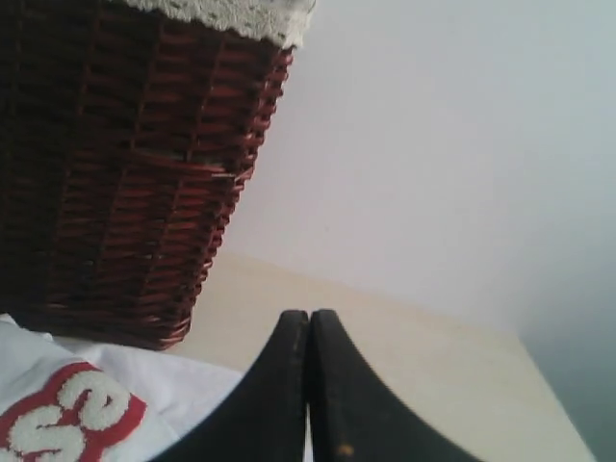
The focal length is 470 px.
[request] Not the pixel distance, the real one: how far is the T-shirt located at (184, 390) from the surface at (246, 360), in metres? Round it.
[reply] 0.08
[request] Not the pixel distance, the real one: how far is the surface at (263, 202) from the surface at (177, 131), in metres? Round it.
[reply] 0.28
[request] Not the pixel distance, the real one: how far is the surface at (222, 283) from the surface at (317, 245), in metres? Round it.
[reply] 0.14
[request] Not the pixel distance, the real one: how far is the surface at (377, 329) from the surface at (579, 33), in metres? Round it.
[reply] 0.41
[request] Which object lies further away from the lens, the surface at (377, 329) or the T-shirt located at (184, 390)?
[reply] surface at (377, 329)
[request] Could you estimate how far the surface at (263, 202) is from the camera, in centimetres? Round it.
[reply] 63
